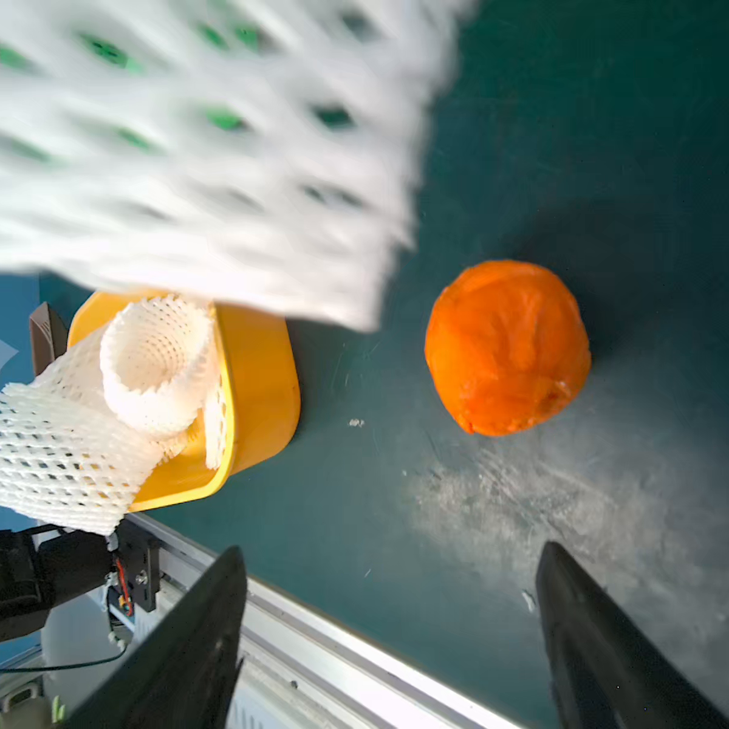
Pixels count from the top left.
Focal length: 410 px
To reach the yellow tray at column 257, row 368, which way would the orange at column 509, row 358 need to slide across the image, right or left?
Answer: left
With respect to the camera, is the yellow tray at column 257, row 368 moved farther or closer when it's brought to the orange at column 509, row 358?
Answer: closer
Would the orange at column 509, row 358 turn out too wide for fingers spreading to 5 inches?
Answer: no
